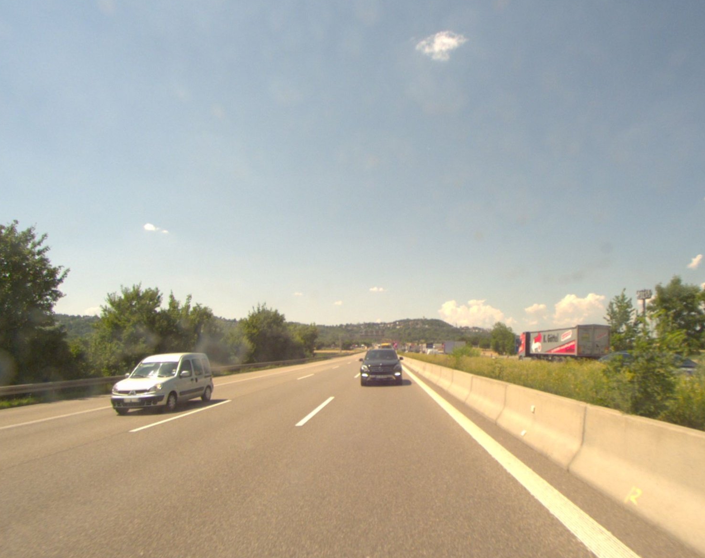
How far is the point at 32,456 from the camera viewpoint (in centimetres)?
785

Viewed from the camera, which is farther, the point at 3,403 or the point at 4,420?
the point at 3,403

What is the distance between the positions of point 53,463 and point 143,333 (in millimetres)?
25295

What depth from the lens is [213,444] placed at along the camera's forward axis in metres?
8.16

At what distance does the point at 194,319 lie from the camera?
1428 inches

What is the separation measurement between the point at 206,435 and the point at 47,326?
1805cm

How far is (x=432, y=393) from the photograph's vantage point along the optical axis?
15.7 metres

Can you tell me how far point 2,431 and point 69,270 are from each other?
1348 centimetres

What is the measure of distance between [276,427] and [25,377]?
16.5 metres

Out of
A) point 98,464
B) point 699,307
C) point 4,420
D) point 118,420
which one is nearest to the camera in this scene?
point 98,464

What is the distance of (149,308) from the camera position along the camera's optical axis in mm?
34036

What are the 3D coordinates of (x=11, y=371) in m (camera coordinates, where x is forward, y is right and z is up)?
(19.43, -14.68, -4.13)

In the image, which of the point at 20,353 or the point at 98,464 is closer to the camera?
the point at 98,464

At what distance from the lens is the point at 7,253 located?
66.9 ft

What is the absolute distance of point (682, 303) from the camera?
34832mm

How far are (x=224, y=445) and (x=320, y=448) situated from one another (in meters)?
1.97

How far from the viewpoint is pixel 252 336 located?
56436 mm

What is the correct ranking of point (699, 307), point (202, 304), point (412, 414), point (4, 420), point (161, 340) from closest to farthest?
1. point (412, 414)
2. point (4, 420)
3. point (161, 340)
4. point (699, 307)
5. point (202, 304)

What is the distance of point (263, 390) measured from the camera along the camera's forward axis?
20.1 meters

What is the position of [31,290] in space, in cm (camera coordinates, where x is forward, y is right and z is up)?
(2115, -1457, -70)

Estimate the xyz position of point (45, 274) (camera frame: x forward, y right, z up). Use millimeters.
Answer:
(22697, -14881, 20)

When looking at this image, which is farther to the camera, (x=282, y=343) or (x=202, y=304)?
(x=282, y=343)

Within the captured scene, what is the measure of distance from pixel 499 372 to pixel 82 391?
2165cm
